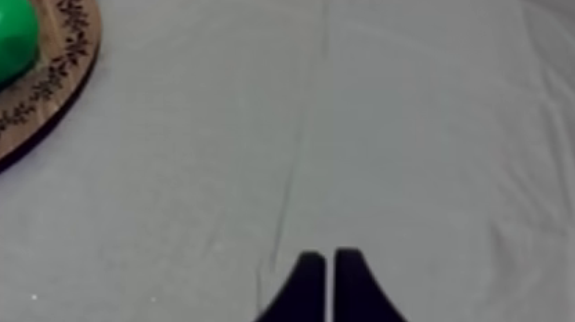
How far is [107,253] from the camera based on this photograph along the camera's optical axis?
11.20 inches

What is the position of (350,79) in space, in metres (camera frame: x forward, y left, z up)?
(0.419, -0.049, 0.064)

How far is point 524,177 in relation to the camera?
0.38 metres

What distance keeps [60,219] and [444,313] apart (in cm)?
22.9

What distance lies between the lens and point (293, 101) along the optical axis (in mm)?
390

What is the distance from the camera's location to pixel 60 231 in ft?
0.94

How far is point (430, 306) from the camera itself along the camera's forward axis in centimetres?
29.5

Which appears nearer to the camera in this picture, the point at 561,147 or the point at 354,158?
the point at 354,158

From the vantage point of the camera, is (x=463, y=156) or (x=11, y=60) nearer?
(x=11, y=60)

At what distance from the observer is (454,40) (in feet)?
1.60

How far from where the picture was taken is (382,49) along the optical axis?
1.498 feet

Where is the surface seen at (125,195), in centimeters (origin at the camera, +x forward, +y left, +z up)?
(31.2, 9.8, -2.1)

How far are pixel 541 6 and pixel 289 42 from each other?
34.8cm

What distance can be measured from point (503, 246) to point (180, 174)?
8.40 inches

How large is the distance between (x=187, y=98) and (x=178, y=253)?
125 millimetres

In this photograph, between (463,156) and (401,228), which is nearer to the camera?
(401,228)

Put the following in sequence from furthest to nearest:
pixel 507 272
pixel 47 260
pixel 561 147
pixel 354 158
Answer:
pixel 561 147, pixel 354 158, pixel 507 272, pixel 47 260

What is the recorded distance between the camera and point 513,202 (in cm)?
35.9

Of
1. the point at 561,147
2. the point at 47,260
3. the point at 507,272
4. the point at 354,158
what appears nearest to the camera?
the point at 47,260

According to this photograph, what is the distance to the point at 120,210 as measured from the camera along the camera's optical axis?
30.4 centimetres

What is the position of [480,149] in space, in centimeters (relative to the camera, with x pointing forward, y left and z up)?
(39.1, -14.6, 0.8)
